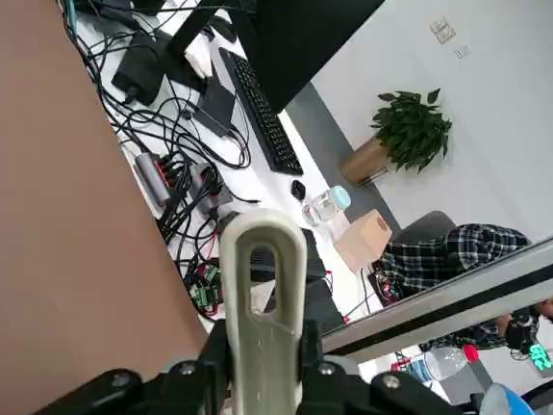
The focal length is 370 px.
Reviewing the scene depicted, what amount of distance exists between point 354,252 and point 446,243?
0.982 meters

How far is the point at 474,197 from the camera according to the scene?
2.997m

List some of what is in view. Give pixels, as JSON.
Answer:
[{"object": "handle", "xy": [263, 300]}]

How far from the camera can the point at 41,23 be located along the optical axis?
67.5 cm

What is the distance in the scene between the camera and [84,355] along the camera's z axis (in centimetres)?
43.9

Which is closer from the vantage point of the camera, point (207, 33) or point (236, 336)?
point (236, 336)

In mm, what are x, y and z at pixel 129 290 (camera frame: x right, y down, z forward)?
(-205, 116, 523)

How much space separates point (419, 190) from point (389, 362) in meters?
2.585

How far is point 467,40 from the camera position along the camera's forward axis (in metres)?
2.851

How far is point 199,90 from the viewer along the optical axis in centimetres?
92.5

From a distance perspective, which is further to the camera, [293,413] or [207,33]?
[207,33]

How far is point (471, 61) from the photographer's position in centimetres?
285.5

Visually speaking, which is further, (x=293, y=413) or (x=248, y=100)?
(x=248, y=100)

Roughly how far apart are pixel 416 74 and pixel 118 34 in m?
2.836

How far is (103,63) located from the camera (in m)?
0.712

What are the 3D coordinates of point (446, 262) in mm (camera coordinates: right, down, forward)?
(814, 262, 1745)

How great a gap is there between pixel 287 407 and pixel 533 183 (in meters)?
3.272

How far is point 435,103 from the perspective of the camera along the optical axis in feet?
9.992
